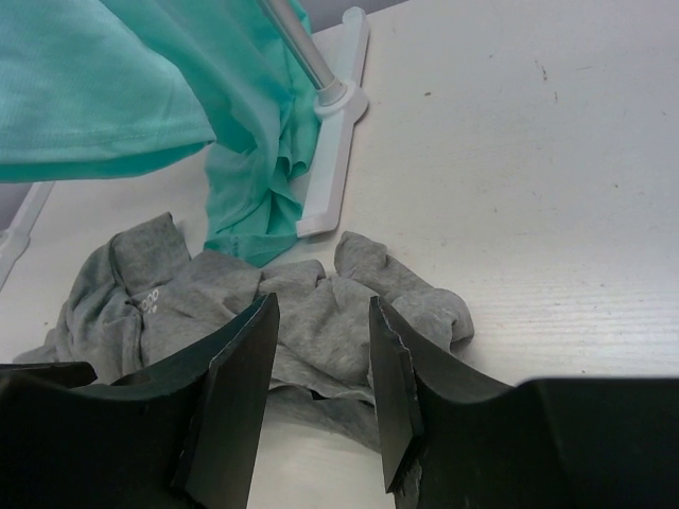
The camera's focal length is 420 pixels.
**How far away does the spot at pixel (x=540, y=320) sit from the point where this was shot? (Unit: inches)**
Roughly 10 in

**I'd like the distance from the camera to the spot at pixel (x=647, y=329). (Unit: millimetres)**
Roughly 235 mm

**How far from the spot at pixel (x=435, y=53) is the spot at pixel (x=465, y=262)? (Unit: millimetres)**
Roughly 286 mm

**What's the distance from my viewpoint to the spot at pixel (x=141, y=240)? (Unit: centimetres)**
Roughly 47 cm

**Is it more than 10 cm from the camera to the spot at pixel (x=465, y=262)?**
Yes

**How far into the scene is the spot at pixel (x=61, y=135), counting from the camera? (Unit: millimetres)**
Roughly 204 mm

